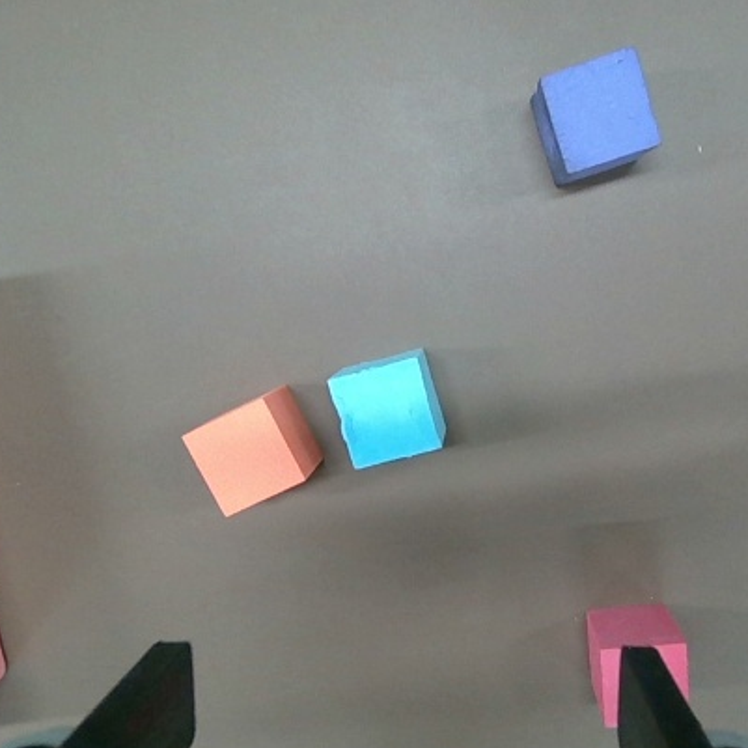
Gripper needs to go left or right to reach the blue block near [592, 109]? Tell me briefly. Easy: right.
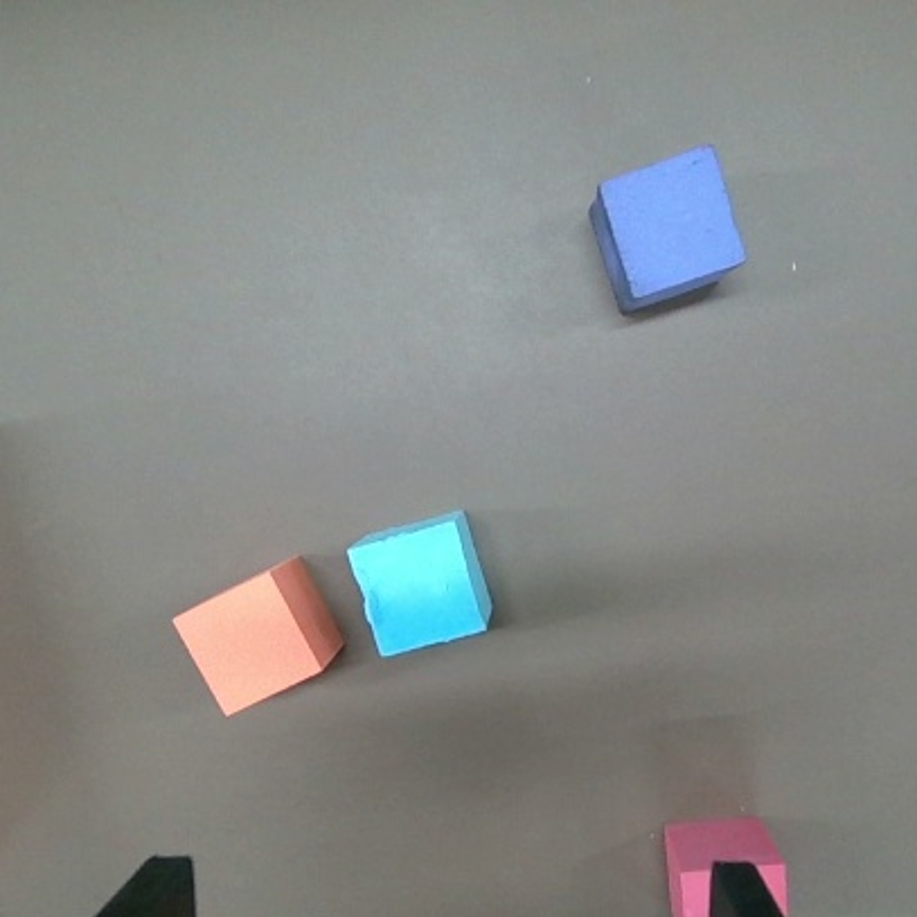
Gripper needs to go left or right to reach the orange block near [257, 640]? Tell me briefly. Easy: left.
